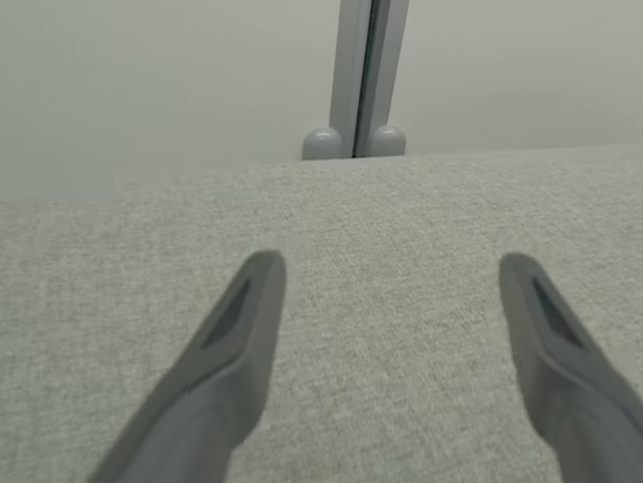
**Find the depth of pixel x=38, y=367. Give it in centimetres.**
15.4 centimetres

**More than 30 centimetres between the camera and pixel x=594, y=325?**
no

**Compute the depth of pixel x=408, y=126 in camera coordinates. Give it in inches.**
23.6 inches

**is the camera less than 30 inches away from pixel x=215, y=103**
yes

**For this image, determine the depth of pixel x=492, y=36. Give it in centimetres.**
55.4 centimetres

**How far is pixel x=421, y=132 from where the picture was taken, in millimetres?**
605 millimetres

